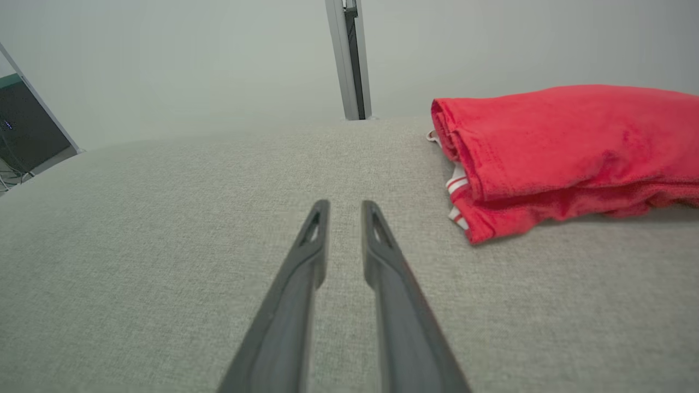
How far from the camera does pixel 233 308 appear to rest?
16.7 cm

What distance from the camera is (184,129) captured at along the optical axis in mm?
803

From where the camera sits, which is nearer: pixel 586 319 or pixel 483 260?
pixel 586 319

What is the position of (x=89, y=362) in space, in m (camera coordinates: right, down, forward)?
(-0.160, 0.104, 0.154)

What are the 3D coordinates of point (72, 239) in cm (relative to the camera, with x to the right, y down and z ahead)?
(-27.1, 4.5, 25.1)

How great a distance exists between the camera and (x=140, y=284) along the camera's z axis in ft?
0.631

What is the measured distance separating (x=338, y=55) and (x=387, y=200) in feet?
1.697

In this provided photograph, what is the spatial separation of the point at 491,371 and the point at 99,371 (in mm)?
218

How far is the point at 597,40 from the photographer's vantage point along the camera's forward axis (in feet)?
1.699

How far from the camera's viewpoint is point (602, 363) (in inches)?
4.58

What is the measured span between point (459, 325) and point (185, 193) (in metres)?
0.283

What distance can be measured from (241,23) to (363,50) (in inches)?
11.31

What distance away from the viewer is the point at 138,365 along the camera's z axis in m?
0.149

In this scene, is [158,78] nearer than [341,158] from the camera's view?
No

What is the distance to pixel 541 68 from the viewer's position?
1.863ft

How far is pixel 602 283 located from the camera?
0.144m

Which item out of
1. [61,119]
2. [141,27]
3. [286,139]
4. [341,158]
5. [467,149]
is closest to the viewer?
[467,149]

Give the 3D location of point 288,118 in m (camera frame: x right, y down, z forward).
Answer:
(-0.165, -0.205, 0.730)

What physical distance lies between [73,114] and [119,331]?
3.501ft

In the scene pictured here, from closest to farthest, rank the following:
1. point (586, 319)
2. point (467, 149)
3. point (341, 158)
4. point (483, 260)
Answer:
1. point (586, 319)
2. point (483, 260)
3. point (467, 149)
4. point (341, 158)

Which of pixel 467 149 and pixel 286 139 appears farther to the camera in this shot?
pixel 286 139

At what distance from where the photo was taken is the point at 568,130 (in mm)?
176

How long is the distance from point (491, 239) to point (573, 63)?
0.618 m
